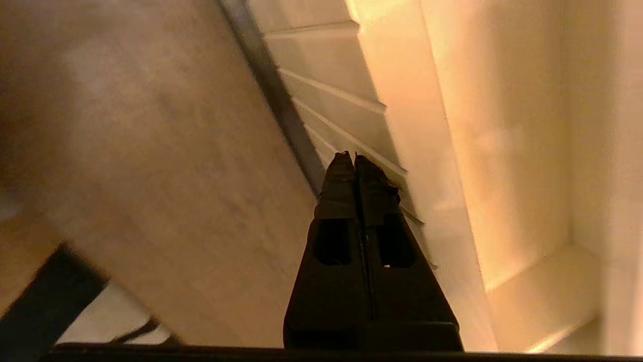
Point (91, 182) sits 45.6 centimeters from the camera.
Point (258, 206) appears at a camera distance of 55.4 centimeters.
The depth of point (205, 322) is 60.0 centimeters.
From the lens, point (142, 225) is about 50.0 centimeters away.
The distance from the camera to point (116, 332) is 54.6 centimeters.
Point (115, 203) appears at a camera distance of 47.6 centimeters.
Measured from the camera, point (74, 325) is 51.7 centimeters away.
